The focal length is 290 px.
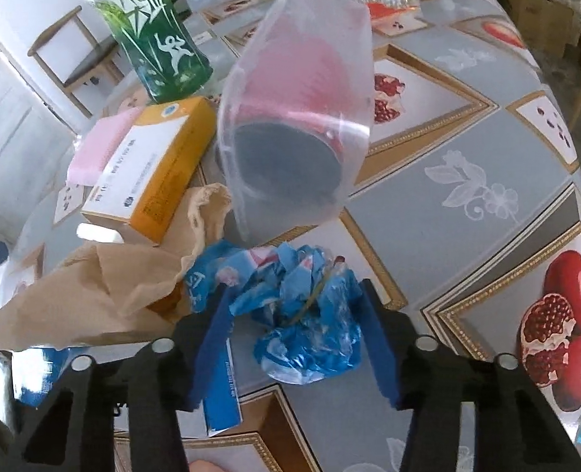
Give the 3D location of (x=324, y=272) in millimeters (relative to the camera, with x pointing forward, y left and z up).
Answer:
(113, -13, -14)

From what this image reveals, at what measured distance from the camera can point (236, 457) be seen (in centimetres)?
11.4

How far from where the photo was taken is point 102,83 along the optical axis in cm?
107.4

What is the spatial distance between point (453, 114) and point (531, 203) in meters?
0.082

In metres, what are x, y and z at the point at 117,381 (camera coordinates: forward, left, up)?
(0.066, 0.050, -0.043)

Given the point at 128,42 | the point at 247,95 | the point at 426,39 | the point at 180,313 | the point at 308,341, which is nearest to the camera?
the point at 247,95

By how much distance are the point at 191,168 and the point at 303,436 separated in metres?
0.184

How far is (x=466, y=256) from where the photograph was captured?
0.124 meters

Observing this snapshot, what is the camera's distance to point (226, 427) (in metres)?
0.102

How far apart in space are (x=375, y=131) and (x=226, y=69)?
0.195 meters

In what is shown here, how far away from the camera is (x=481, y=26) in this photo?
20.3 centimetres

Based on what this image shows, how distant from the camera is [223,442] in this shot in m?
0.119

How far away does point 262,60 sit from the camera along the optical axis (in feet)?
0.269

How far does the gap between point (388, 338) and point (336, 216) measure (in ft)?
0.281

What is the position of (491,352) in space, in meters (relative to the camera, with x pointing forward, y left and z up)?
(0.100, -0.089, -0.054)

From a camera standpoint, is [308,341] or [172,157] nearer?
[308,341]

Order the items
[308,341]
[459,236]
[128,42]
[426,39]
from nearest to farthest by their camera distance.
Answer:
[308,341] < [459,236] < [128,42] < [426,39]

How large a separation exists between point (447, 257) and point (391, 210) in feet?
0.131

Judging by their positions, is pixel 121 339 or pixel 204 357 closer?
pixel 204 357

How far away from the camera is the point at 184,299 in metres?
0.152

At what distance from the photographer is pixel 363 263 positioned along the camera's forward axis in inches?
5.61

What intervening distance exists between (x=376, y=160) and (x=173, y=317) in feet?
0.491

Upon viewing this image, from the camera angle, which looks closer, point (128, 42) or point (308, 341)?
point (308, 341)
